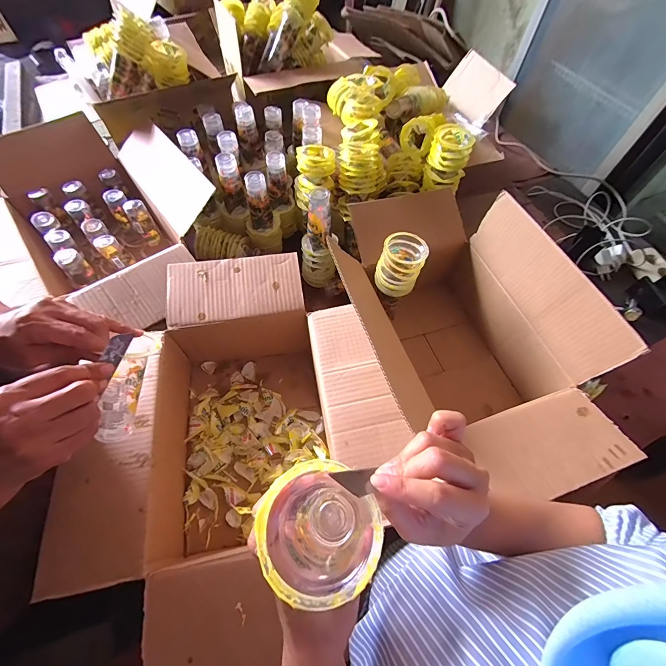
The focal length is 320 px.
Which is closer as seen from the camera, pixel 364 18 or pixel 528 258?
pixel 528 258

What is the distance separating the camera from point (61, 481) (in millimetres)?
398

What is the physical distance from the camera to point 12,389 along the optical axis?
247 millimetres

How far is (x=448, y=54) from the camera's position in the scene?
1038mm

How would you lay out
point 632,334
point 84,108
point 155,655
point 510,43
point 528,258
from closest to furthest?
1. point 155,655
2. point 632,334
3. point 528,258
4. point 84,108
5. point 510,43

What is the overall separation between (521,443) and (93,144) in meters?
1.031

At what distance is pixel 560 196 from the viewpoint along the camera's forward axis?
94.5 cm

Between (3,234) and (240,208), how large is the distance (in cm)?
44.2

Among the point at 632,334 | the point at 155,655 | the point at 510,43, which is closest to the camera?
the point at 155,655

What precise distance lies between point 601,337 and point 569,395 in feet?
0.327

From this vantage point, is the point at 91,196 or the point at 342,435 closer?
the point at 342,435

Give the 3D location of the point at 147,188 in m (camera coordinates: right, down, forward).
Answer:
(-0.399, -0.311, 0.687)

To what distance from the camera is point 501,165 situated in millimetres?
1093

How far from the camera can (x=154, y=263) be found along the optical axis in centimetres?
59.8

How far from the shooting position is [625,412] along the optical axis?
25.16 inches

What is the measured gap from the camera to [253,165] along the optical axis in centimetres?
78.5

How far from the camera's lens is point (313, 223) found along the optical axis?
60.9 centimetres

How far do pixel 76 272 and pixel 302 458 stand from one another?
0.569m

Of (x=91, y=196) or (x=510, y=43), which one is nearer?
(x=91, y=196)

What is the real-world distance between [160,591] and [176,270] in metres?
0.450

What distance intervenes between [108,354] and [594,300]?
2.034 feet

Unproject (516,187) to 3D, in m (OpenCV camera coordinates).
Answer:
(0.559, -0.442, 0.971)

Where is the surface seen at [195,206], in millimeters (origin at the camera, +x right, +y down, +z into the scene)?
(-266, -245, 617)
